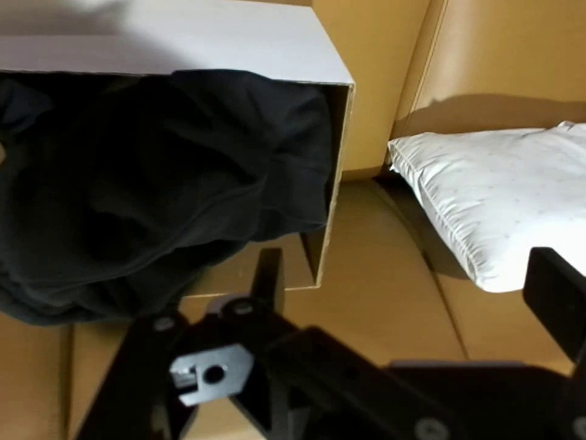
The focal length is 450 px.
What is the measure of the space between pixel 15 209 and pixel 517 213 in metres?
0.681

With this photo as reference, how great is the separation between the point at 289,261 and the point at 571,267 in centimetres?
57.0

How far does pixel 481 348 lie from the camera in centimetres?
71.6

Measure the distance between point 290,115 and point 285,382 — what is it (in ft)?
1.334

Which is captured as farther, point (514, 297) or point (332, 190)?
point (514, 297)

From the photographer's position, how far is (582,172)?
0.809 meters

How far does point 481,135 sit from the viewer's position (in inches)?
34.91

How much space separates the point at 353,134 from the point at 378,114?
0.197ft

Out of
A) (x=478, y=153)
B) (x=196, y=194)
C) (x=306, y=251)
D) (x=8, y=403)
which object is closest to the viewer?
(x=196, y=194)

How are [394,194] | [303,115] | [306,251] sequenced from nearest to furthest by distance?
[303,115], [306,251], [394,194]

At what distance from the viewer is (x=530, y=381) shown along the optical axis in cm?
8.8

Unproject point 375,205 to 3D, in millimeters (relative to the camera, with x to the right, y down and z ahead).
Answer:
(172, -31, 928)

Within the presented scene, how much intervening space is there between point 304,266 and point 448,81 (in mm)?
464

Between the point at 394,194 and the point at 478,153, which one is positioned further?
the point at 394,194

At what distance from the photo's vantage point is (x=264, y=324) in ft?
0.358

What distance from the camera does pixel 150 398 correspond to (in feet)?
0.281

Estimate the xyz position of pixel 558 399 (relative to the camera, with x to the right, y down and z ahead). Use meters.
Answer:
(0.046, 0.031, 0.074)

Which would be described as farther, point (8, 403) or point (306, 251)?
point (306, 251)

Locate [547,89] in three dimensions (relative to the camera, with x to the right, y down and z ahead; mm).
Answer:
(536, -275, 910)

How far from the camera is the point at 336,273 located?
78.2 cm

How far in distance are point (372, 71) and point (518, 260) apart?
0.405 meters

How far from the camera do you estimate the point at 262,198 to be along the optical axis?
501 millimetres

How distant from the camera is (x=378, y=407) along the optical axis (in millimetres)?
73
